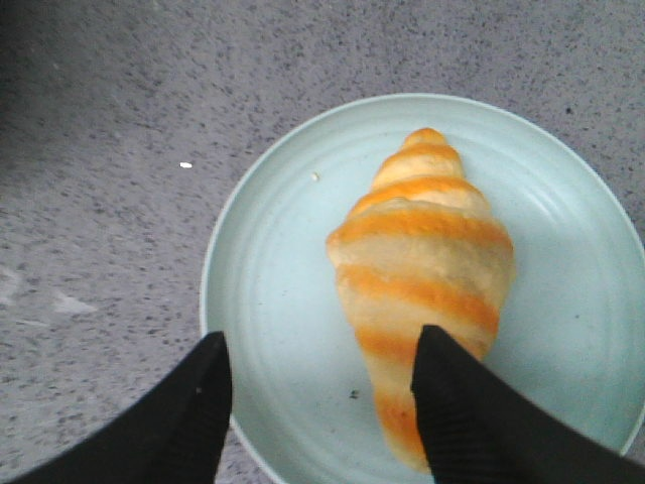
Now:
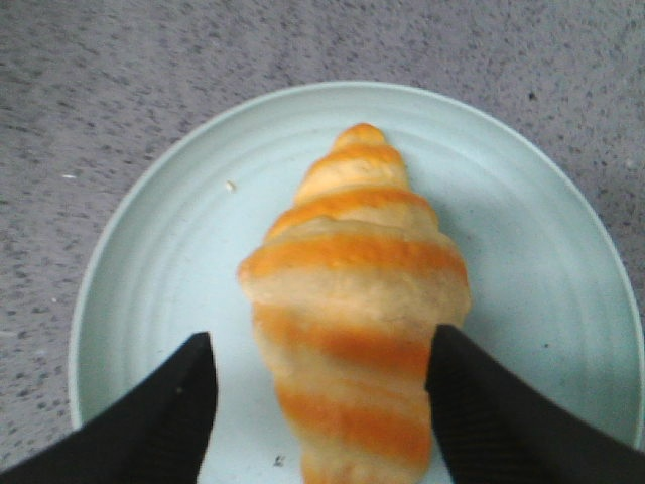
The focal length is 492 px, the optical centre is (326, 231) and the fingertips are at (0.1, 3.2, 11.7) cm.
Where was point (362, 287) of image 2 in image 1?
[432, 251]
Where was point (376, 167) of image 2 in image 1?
[440, 162]
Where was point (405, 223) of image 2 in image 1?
[465, 205]
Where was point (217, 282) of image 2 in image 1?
[304, 252]
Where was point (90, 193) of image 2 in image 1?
[202, 178]
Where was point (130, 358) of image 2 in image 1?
[238, 307]
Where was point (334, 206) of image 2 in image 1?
[407, 189]
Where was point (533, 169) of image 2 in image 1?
[570, 170]
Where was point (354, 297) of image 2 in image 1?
[426, 258]
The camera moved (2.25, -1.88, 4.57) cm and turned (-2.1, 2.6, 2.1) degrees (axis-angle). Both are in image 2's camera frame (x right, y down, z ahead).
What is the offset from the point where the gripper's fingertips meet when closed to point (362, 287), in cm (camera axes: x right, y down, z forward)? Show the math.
Match in image 1: (432, 251)
Lens distortion: small
With the camera's turn undone = (432, 251) rotated by (2.1, -2.6, -2.1) degrees = (409, 229)
Shift in y = 229 - 287 = -58 px
Pixels from centre = 229 - 231 = -2 px
Depth = (focal length * move down - pixels from centre * move ahead) / shift = (492 * (-1.88) - (-2) * 4.57) / (-58) = (-924.96 - (-9.14)) / (-58) = -915.82 / (-58) = 15.8 cm
Right of the camera = (x - centre x) * depth / focal length = (362 - 326) * 15.8 / 492 = 1.2 cm
Down from the camera = (y - centre y) * depth / focal length = (287 - 231) * 15.8 / 492 = 1.8 cm
From the fingertips = (right, down, depth) - fingertips = (1.2, 1.8, 15.8) - (0.1, 3.2, 11.7) = (1.1, -1.4, 4.1) cm
Between the fingers? no
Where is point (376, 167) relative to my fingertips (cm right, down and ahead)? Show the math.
Match in image 1: (440, 162)
Lens distortion: small
With the camera's turn undone = (440, 162) rotated by (2.1, -2.6, -2.1) degrees = (414, 141)
Shift in x = 414 - 376 = 38 px
Pixels from centre = 414 - 326 = 88 px
Depth = (focal length * move right - pixels from centre * move ahead) / shift = (492 * 2.25 - 88 * 4.57) / 38 = (1107 - 402.16) / 38 = 704.84 / 38 = 18.5 cm
Right of the camera = (x - centre x) * depth / focal length = (376 - 326) * 18.5 / 492 = 1.9 cm
Down from the camera = (y - centre y) * depth / focal length = (167 - 231) * 18.5 / 492 = -2.4 cm
From the fingertips = (right, down, depth) - fingertips = (1.9, -2.4, 18.5) - (0.1, 3.2, 11.7) = (1.8, -5.6, 6.8) cm
Between the fingers? no
